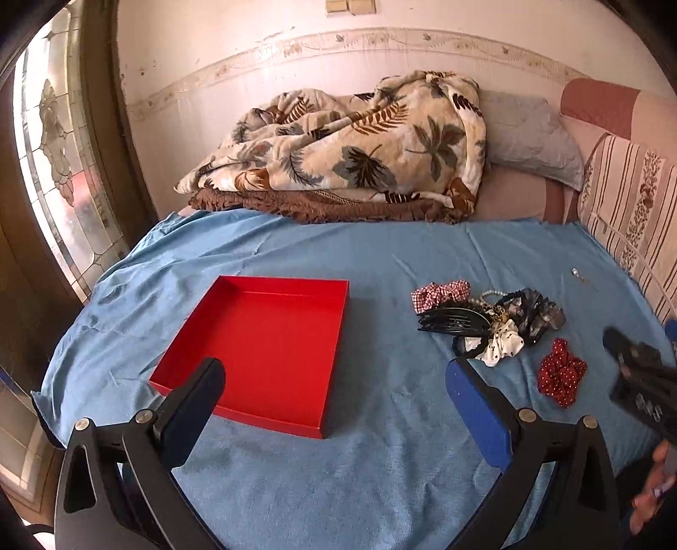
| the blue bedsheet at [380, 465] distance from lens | 8.3 inches. |
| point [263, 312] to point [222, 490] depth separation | 8.3 inches. |
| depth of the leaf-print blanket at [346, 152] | 21.5 inches. |
